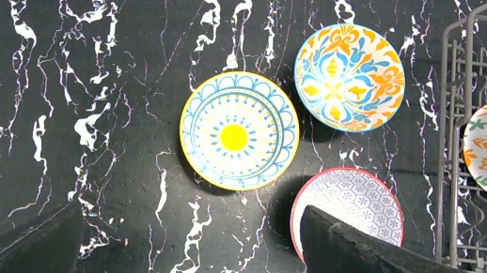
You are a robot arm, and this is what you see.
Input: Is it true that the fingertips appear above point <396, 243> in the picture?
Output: Yes.
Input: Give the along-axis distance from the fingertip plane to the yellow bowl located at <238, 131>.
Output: Around 21.6 centimetres to go.
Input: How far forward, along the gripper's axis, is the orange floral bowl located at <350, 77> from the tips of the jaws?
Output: I'd say 27.8 centimetres.
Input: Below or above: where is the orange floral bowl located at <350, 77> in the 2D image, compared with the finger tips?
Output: The orange floral bowl located at <350, 77> appears above the finger tips in the 2D image.
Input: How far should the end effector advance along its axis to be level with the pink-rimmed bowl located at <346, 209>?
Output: Roughly 13.6 centimetres ahead of the tips.
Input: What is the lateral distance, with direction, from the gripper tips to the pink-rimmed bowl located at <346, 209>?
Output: Looks like 16.4 centimetres to the right.
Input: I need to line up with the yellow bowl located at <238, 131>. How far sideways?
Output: Estimate: 5.0 centimetres to the right.
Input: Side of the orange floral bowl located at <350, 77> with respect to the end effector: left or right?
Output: It's right for the orange floral bowl located at <350, 77>.
